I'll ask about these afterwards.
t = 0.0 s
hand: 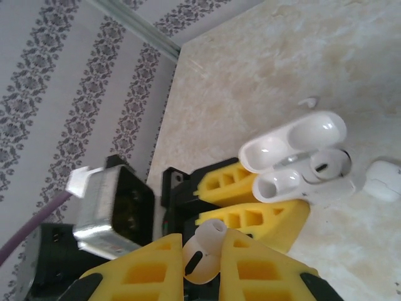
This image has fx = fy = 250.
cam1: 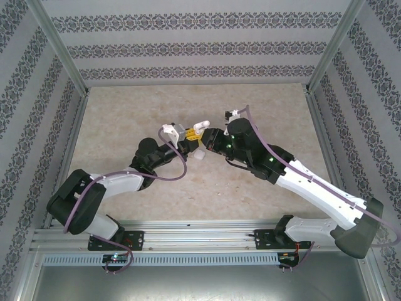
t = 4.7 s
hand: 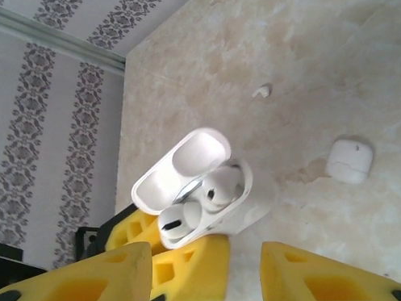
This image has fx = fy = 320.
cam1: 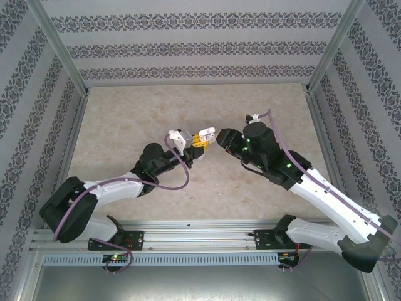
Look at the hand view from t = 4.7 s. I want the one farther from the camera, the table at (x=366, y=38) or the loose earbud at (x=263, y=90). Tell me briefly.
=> the loose earbud
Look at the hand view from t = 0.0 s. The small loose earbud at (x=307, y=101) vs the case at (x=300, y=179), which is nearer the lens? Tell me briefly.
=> the case
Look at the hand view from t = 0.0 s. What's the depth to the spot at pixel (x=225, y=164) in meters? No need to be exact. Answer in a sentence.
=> That's 0.18 metres.
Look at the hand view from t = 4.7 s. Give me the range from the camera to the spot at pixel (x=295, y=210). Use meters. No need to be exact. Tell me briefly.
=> Around 0.39 metres.
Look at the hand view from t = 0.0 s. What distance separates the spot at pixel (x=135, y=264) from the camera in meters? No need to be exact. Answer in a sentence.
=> It's roughly 0.07 metres from the lens.
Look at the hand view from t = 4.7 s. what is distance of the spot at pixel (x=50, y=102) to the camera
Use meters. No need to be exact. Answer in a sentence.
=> That's 0.78 metres.
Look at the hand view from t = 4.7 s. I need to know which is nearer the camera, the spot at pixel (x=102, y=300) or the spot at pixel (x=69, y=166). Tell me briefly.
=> Looks like the spot at pixel (x=102, y=300).
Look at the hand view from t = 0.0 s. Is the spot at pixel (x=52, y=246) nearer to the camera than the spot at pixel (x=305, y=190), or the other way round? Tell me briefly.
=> The spot at pixel (x=305, y=190).
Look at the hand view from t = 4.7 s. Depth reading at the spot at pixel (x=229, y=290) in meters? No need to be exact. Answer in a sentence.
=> The camera is 0.45 metres from the spot at pixel (x=229, y=290).
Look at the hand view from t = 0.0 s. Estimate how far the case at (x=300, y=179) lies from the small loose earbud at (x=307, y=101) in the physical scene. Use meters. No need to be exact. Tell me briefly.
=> ~0.33 metres
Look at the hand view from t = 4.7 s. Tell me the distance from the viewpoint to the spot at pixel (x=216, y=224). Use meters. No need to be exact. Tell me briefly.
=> Estimated at 0.14 metres.
